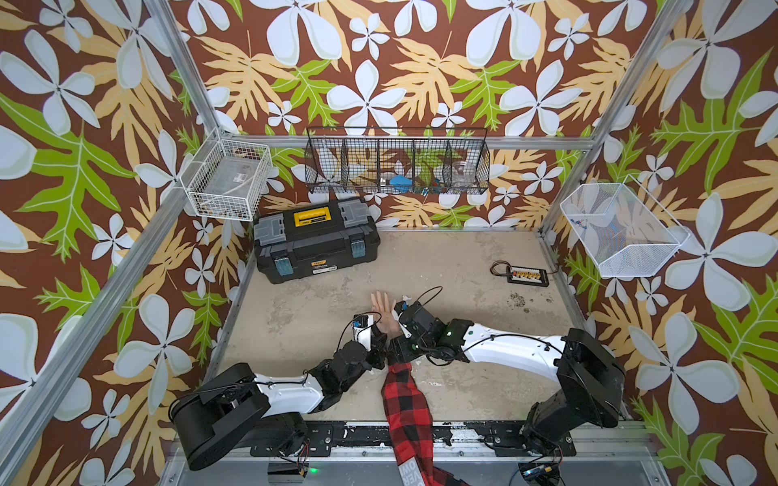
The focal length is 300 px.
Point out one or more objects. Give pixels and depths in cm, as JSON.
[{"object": "black wire basket", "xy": [352, 160], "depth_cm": 99.5}, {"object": "blue item in black basket", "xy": [402, 184], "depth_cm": 95.8}, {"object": "black power strip with cable", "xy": [528, 276], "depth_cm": 107.0}]
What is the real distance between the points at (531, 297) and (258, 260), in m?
0.93
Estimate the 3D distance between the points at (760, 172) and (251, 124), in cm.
118.2
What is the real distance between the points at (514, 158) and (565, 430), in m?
0.81
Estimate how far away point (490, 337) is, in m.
0.56
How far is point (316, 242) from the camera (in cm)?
96.2
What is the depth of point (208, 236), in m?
0.91
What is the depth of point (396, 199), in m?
1.16
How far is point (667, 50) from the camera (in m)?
0.73
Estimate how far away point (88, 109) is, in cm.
54.0
